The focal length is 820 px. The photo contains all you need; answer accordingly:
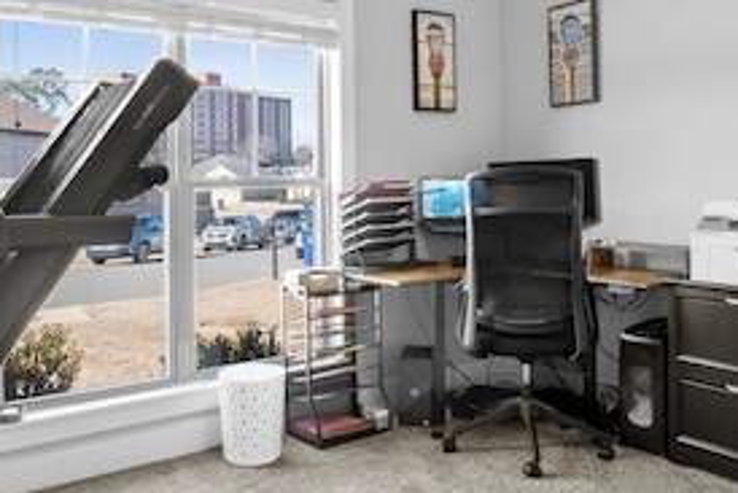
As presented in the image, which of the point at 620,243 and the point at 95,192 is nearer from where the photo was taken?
the point at 95,192

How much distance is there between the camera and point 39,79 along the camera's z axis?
3270 mm

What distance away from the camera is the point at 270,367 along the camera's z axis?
359cm

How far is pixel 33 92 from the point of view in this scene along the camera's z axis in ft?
10.7

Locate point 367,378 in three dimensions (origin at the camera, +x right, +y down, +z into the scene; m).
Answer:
(-0.01, 0.65, 4.14)

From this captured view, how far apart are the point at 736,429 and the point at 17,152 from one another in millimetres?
3039

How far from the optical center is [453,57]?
4.43m

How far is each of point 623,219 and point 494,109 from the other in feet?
3.29

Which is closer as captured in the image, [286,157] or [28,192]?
[28,192]

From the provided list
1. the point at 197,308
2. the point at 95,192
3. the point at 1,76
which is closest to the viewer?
the point at 95,192

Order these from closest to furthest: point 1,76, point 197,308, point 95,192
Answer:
1. point 95,192
2. point 1,76
3. point 197,308

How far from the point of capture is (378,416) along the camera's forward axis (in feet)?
12.9

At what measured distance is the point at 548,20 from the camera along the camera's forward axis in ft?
14.3

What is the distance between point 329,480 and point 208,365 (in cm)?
89

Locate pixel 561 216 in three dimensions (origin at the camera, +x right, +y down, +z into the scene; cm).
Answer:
(78, -13, 334)

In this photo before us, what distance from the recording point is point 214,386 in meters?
3.65

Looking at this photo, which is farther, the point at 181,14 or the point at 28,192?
the point at 181,14

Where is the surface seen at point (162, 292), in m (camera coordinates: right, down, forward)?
(-0.94, 0.20, 3.68)

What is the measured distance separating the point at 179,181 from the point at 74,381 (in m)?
0.96

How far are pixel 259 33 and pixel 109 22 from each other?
0.71 meters

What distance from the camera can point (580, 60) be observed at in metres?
4.21

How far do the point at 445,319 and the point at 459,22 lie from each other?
162 centimetres

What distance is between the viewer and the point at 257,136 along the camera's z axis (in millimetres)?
3885
